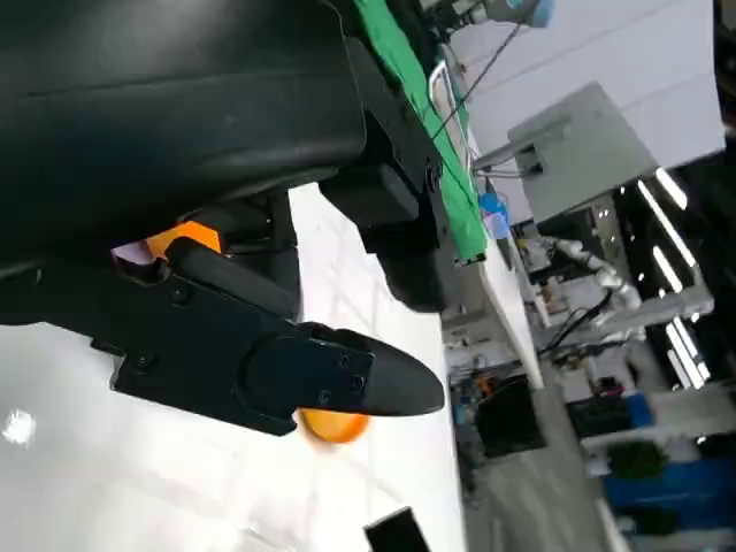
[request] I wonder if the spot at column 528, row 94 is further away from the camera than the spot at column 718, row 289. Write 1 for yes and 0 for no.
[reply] 0
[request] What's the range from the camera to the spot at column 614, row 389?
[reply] 4.57 meters.
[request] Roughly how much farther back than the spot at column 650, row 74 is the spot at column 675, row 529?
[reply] 2.08 meters.
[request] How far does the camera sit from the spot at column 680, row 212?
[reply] 4.31 meters.
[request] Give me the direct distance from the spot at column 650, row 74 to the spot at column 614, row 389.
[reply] 3.43 meters.
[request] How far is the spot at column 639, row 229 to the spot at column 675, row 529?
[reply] 2.89 meters.
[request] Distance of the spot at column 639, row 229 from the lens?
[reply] 4.55 meters.
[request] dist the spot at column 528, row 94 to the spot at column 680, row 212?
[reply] 3.06 meters.
